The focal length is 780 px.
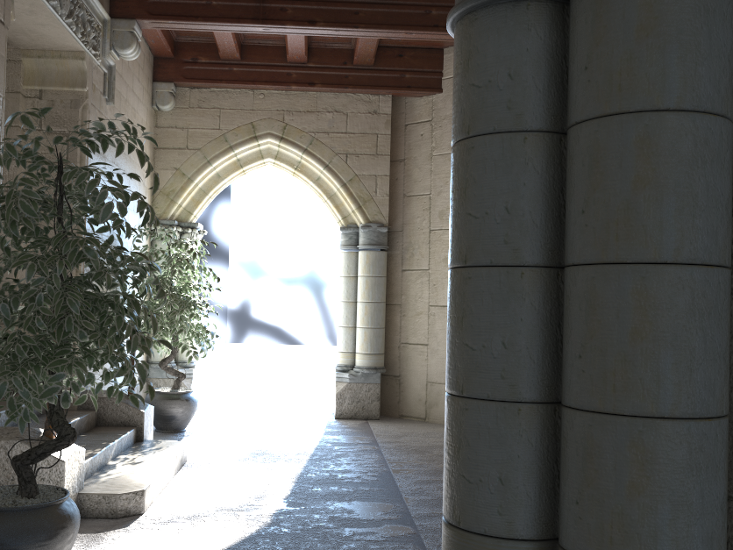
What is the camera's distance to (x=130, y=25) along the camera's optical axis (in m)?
5.33

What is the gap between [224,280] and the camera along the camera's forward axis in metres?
8.77

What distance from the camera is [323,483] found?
432 cm

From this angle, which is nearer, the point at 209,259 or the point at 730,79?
the point at 730,79

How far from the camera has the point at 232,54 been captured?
6.72m

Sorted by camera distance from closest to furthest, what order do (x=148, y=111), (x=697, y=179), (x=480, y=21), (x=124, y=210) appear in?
(x=697, y=179) < (x=480, y=21) < (x=124, y=210) < (x=148, y=111)

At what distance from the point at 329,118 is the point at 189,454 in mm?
3383

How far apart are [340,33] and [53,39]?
196 cm

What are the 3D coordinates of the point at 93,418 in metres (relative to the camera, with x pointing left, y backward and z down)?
(1.68, -4.71, 0.88)

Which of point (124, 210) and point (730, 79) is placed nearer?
point (730, 79)

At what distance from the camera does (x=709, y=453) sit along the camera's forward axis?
46.7 inches

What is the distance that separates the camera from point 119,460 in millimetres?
4203

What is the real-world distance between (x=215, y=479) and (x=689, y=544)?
352 cm

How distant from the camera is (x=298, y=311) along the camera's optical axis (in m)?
8.81

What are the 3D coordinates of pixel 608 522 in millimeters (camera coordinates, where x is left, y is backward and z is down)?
(-371, -1193, 378)

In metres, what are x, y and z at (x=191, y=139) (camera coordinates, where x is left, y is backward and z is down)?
(1.57, -6.95, -1.21)

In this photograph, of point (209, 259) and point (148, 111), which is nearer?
point (148, 111)

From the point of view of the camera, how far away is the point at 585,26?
1278mm

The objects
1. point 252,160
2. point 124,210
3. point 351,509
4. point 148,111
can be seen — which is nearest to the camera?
point 124,210

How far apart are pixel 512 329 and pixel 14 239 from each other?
1.82 meters

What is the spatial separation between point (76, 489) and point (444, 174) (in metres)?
4.43

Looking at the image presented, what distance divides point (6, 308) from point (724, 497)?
2062 millimetres

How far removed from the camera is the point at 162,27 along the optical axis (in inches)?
217
